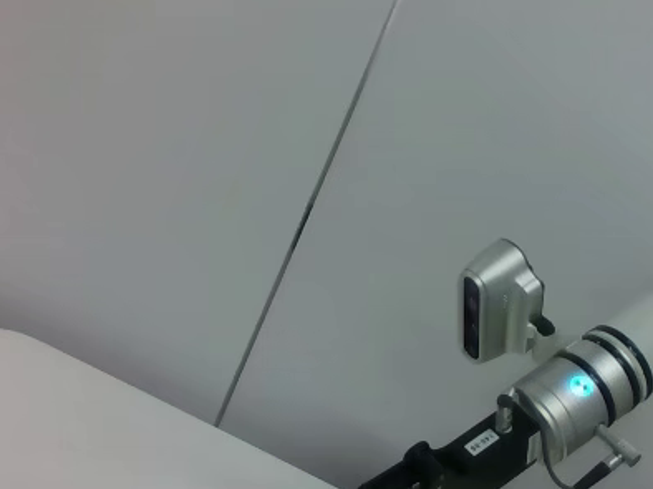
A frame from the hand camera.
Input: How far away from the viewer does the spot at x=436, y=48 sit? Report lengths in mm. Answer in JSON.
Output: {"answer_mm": 802}
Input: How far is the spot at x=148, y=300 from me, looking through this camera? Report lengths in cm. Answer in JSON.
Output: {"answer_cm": 85.6}
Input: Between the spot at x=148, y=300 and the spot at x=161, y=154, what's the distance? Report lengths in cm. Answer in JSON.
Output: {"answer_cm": 12.3}
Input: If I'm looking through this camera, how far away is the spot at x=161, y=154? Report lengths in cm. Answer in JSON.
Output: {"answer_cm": 85.2}
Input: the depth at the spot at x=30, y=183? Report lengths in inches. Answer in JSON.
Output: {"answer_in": 34.5}
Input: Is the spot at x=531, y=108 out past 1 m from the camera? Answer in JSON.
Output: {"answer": false}
